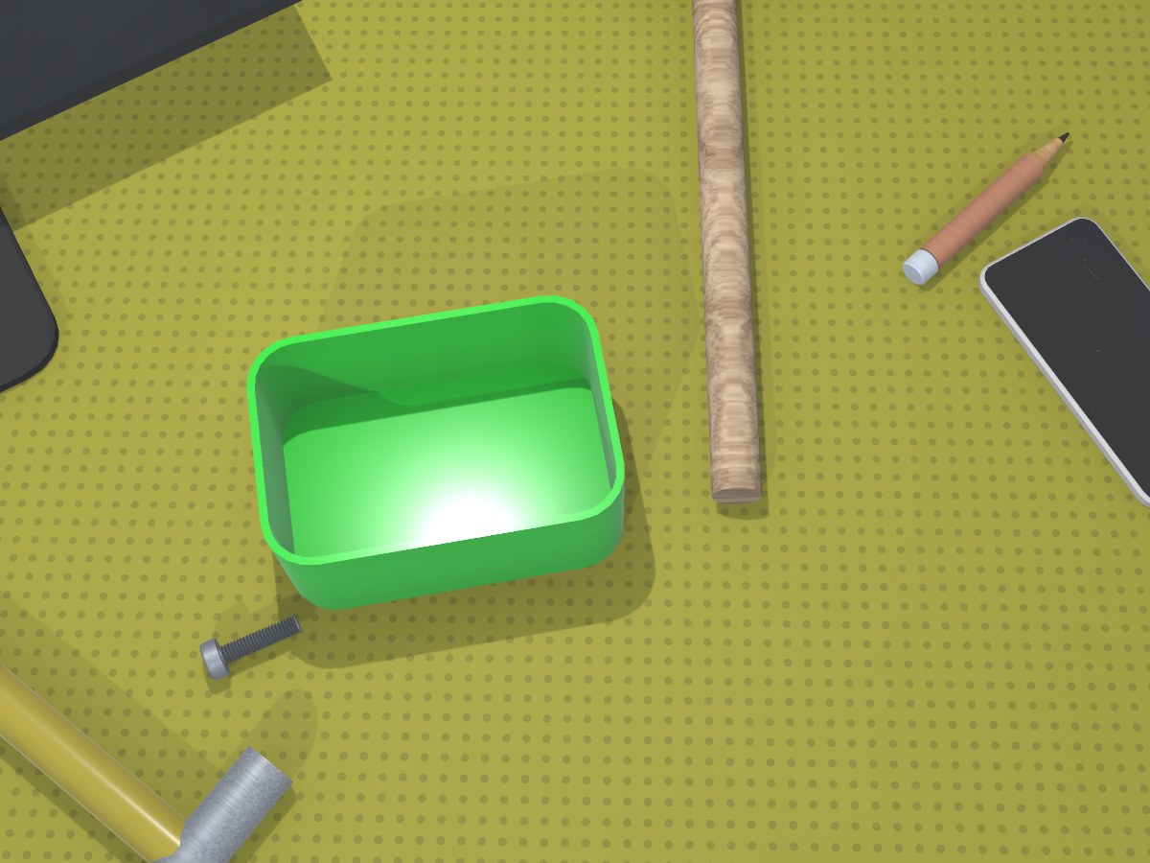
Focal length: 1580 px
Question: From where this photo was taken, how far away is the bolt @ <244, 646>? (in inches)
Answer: 29.9 inches

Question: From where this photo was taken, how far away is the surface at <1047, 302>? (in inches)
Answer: 32.4 inches

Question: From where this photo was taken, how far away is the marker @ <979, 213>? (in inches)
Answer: 33.0 inches

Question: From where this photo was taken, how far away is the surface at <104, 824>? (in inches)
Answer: 28.5 inches

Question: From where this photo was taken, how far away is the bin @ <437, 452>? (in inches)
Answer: 31.7 inches

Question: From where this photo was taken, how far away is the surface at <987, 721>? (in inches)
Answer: 29.5 inches

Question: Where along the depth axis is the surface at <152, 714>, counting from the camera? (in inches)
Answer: 29.9 inches

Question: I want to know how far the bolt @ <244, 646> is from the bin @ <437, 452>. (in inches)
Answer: 5.4 inches

